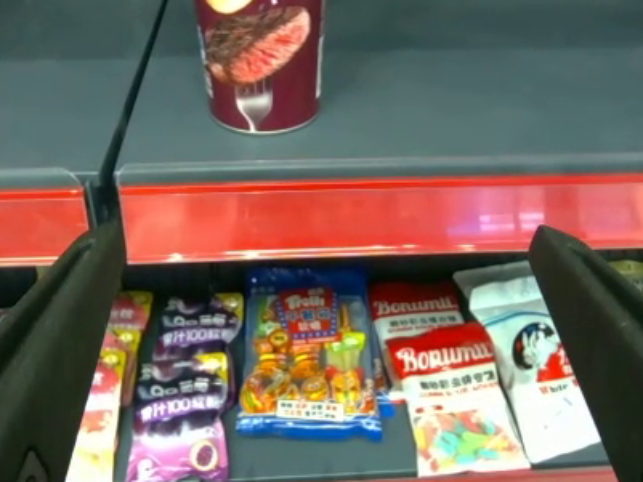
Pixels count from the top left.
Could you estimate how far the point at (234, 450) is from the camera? It's roughly 21.4 inches from the lens.
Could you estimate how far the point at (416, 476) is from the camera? It's roughly 21.7 inches from the lens.
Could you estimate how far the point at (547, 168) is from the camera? It's roughly 10.6 inches from the lens.
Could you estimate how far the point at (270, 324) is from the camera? It's roughly 24.7 inches from the lens.
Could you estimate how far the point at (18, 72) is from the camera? It's roughly 13.0 inches from the lens.
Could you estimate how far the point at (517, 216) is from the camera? It's roughly 10.7 inches from the lens.
